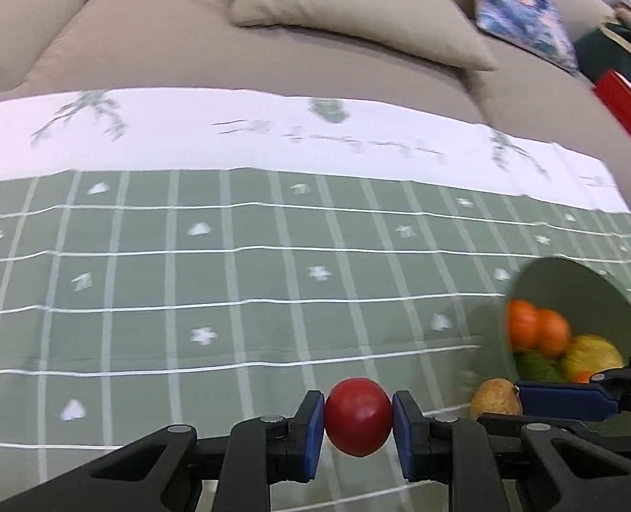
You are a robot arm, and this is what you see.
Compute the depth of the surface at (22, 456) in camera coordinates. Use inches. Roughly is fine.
Maybe 8in.

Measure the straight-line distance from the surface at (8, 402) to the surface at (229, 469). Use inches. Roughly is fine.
approx 9in

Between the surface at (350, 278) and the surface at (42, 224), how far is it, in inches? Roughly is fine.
That's roughly 10in.

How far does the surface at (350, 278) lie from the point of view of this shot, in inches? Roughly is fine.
13in or so.

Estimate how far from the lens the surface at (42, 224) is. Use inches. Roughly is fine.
It's 12in away.

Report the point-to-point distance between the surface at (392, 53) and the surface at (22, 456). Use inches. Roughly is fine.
27in or so.

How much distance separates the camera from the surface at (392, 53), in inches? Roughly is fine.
Its depth is about 25in.

